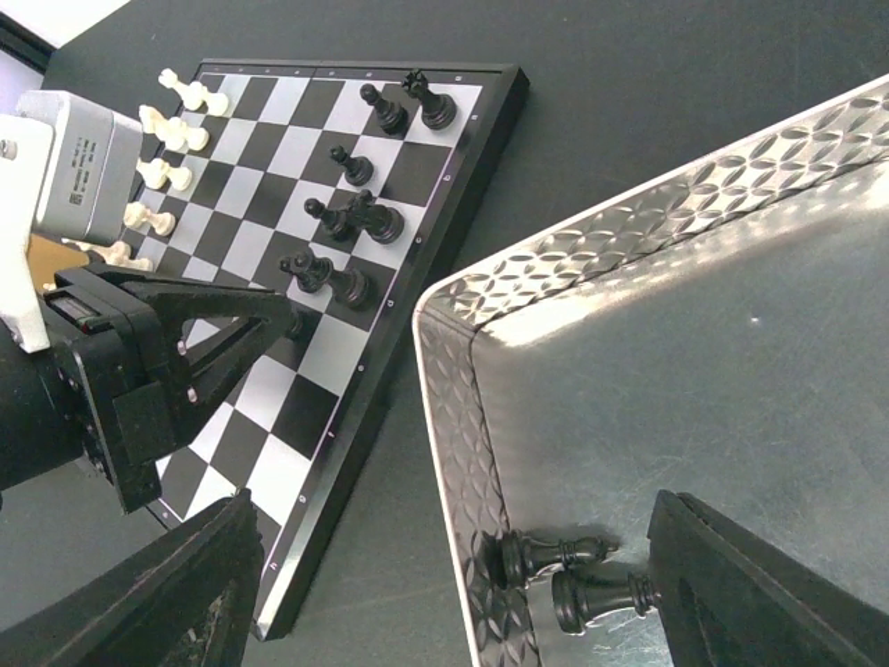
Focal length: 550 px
sideways alignment to the pinkish-rimmed tin at pixel (585, 266) = Right 0.05 metres
fingers to the pinkish-rimmed tin at pixel (585, 266) forward along the gripper's pointing direction = 0.12 metres
